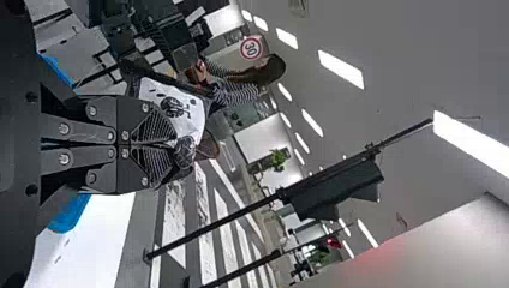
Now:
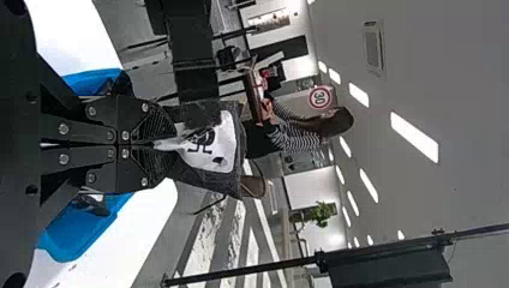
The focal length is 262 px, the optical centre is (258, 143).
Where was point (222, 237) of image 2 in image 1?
[190, 203]
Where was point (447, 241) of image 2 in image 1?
[376, 151]
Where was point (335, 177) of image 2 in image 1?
[282, 123]
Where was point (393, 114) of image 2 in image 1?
[320, 52]
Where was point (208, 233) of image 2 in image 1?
[175, 203]
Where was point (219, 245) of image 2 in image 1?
[188, 211]
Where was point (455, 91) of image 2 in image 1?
[367, 20]
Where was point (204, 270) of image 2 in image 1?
[181, 235]
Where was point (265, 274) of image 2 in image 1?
[237, 223]
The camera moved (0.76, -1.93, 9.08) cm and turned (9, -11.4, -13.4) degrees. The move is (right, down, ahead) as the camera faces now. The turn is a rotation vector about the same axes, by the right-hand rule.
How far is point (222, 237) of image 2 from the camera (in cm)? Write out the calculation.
Same point in image 1: (190, 203)
Lens distortion: small
Without the rotation = (190, 203) rotated by (-9, 11.4, 13.4) degrees = (225, 233)
Shift in y = 233 − 237 = -4 px, too small to triangulate
Estimated depth ≈ 323.7 cm
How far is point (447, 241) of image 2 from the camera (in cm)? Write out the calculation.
Same point in image 1: (376, 151)
Lens distortion: small
Without the rotation = (376, 151) rotated by (-9, 11.4, 13.4) degrees = (439, 234)
Shift in x = 439 − 447 = -8 px, too small to triangulate
Estimated depth ≈ 160.2 cm
